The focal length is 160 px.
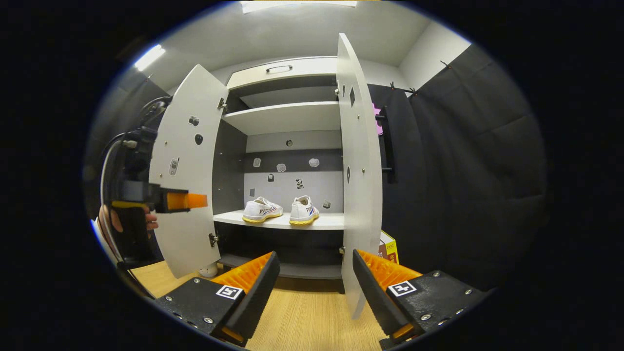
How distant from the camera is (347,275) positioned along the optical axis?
0.313 m

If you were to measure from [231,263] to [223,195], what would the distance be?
31.5 cm

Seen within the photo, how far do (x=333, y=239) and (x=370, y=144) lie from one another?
60.0cm

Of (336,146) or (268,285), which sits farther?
(336,146)

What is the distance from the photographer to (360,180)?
0.800 feet

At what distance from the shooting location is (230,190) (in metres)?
0.622

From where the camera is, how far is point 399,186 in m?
0.813

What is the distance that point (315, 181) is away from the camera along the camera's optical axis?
0.730 metres

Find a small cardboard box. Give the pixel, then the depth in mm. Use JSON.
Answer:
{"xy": [388, 249], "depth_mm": 445}

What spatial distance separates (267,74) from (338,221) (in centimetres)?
70.9

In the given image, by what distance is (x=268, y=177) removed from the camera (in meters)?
0.747

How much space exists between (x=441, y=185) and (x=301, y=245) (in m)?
0.855

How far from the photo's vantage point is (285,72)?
0.481 m

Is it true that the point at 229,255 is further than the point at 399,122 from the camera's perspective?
No

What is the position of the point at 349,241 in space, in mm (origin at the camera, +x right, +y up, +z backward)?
(86, -167, -333)

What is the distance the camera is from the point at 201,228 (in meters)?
0.398

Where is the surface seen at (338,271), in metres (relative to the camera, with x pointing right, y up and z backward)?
(0.085, -0.346, -0.423)

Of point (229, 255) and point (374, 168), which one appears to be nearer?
point (374, 168)
